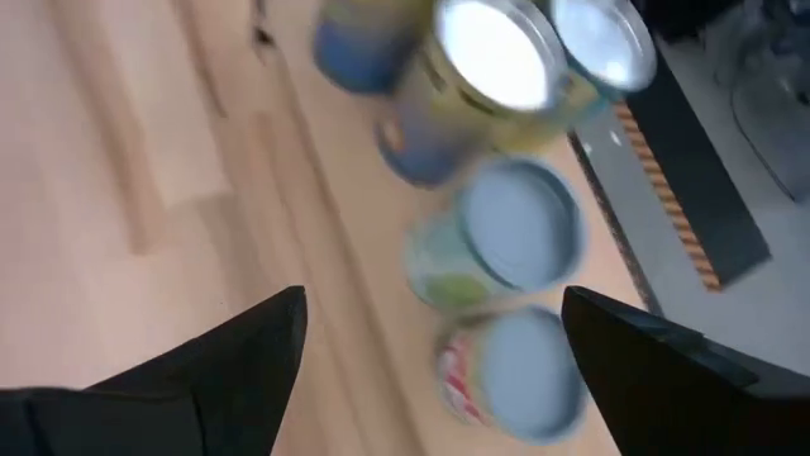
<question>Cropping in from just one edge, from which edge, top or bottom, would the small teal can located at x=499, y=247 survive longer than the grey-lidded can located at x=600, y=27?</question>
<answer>Top.</answer>
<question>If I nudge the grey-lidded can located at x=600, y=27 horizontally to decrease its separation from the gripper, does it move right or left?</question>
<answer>Left.</answer>
